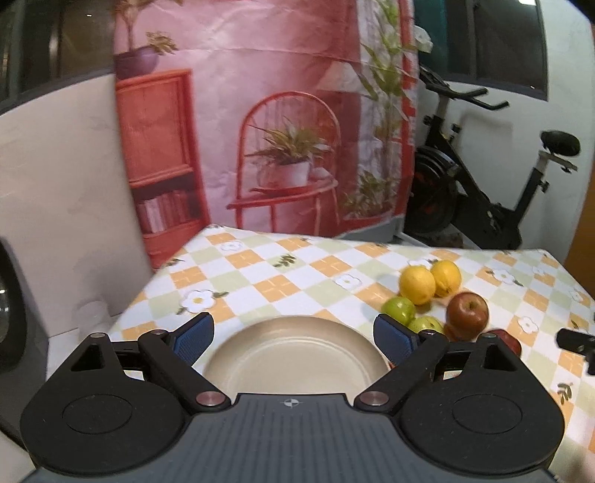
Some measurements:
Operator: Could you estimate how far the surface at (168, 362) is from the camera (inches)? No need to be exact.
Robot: ~3 inches.
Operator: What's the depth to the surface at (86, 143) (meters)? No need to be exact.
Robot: ~0.75 meters.
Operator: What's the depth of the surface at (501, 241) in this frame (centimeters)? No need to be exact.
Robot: ~107 centimeters.
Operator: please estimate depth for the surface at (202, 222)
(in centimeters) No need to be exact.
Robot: ~83 centimeters.
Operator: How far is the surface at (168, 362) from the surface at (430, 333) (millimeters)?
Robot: ~95 millimeters.
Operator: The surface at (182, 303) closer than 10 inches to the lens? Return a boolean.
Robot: False
